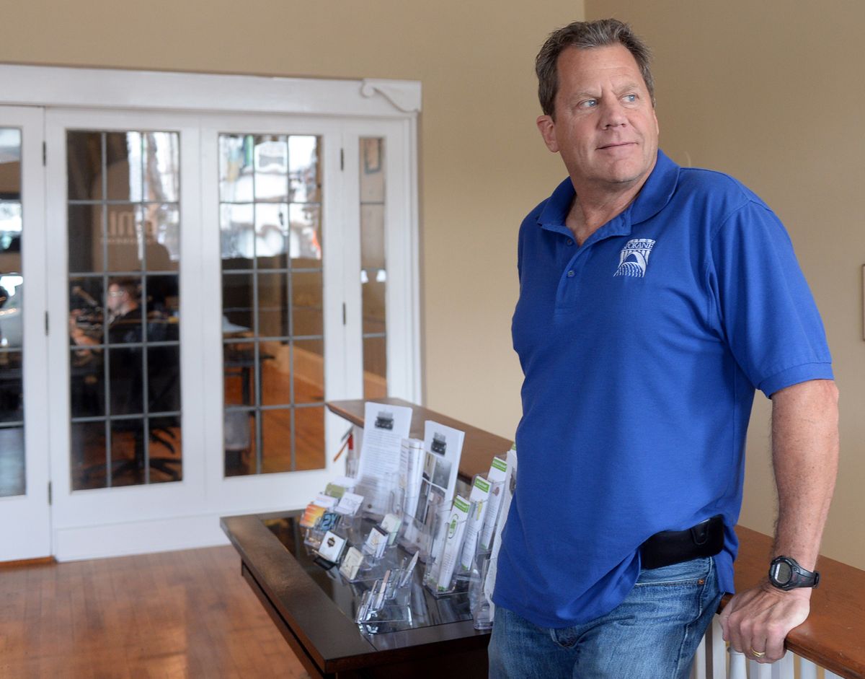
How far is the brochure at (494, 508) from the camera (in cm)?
190.5
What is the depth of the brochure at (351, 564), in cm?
217.0
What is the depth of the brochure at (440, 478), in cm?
215.0
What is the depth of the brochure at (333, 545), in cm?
227.5
